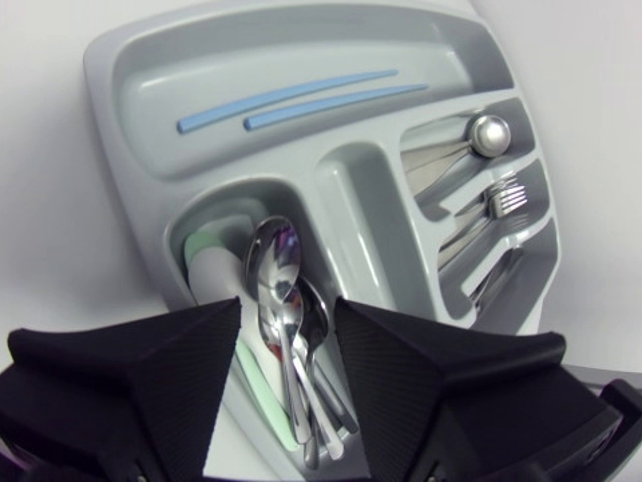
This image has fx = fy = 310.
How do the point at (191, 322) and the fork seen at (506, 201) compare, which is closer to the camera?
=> The point at (191, 322), it seems.
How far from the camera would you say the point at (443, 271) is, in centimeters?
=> It's 22.6 cm away.
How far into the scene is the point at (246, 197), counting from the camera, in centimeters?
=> The point at (246, 197) sits about 13.2 cm away.
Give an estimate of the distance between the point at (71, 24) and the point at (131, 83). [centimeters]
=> The distance is about 7.0 cm.
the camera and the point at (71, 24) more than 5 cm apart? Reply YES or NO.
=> YES.
